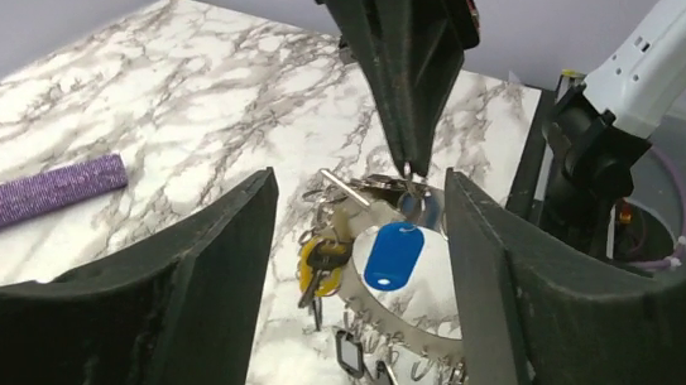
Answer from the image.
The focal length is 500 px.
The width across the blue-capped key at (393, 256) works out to 2 centimetres.
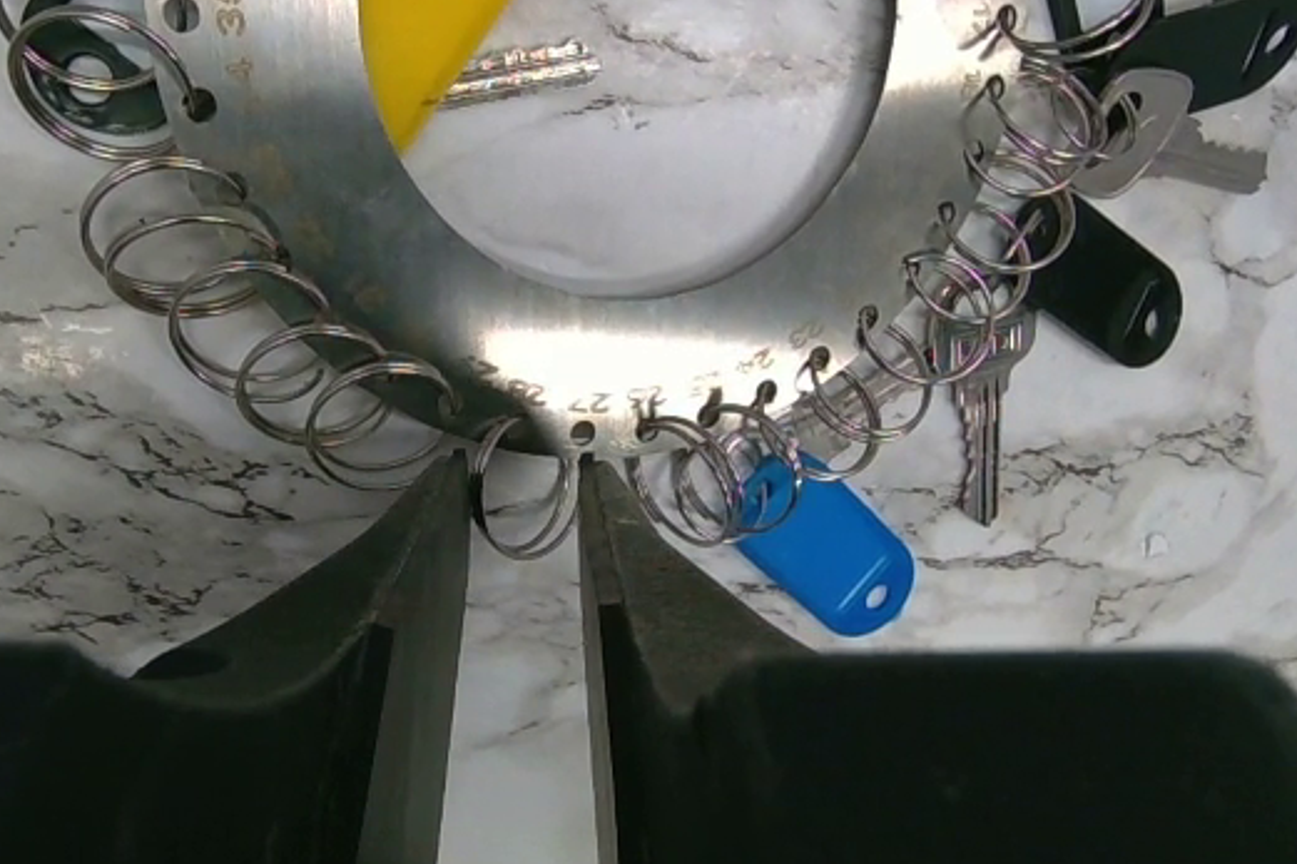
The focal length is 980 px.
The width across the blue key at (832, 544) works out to 2 centimetres.
